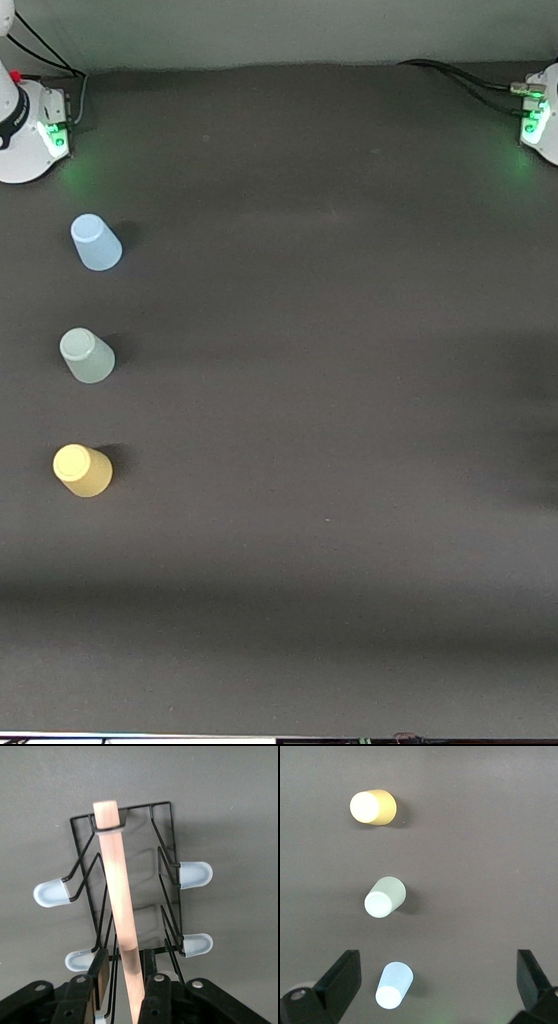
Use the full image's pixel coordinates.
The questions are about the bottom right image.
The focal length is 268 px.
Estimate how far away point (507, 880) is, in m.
0.59
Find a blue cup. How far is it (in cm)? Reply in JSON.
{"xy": [395, 985], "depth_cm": 58.0}
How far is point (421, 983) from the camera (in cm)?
66.3
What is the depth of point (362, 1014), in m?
0.69
